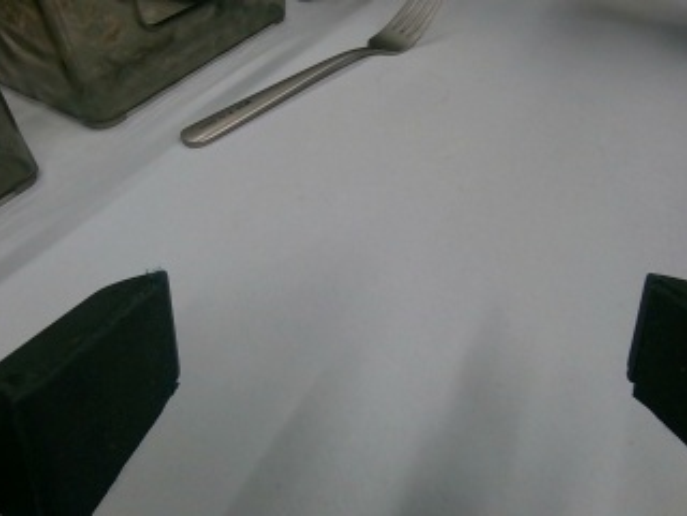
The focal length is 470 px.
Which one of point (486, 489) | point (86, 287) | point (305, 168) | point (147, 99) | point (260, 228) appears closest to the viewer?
point (486, 489)

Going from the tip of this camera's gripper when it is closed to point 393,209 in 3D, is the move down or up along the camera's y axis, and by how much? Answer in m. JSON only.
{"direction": "up", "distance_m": 0.027}

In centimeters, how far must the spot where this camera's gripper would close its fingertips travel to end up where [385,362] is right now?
4.3

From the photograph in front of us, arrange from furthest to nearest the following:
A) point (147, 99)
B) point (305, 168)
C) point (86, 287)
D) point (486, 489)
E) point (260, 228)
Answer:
1. point (147, 99)
2. point (305, 168)
3. point (260, 228)
4. point (86, 287)
5. point (486, 489)

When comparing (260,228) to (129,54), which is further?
(129,54)

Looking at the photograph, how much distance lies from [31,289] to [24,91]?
11.4 centimetres

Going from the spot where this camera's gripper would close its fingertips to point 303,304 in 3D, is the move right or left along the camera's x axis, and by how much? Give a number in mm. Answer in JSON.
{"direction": "left", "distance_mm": 27}

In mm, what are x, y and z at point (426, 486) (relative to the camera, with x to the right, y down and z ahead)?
(22, 62, 125)

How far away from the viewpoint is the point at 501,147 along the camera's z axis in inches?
8.85

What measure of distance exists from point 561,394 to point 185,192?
0.156 meters

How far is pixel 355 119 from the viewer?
0.755 feet

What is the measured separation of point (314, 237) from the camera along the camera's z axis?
17.9 cm

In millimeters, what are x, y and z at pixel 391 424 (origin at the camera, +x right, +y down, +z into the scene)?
(14, 49, 135)

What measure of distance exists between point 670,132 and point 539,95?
0.236 ft

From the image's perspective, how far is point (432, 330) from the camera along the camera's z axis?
0.513 feet

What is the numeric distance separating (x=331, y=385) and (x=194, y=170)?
11.1 cm

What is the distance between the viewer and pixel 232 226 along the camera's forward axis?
0.590 ft

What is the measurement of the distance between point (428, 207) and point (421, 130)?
0.054 metres

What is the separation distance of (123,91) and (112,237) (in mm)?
77

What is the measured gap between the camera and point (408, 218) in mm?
189

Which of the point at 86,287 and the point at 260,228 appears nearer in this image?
the point at 86,287

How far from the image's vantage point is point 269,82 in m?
0.245

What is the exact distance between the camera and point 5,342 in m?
0.144

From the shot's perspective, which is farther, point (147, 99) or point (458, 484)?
point (147, 99)

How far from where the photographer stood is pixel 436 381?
0.474 feet

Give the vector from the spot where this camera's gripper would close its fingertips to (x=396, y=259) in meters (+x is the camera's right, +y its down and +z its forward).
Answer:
(0.006, -0.007, 0.062)

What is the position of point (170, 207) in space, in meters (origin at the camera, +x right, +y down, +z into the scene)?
(-0.067, -0.020, 0.184)
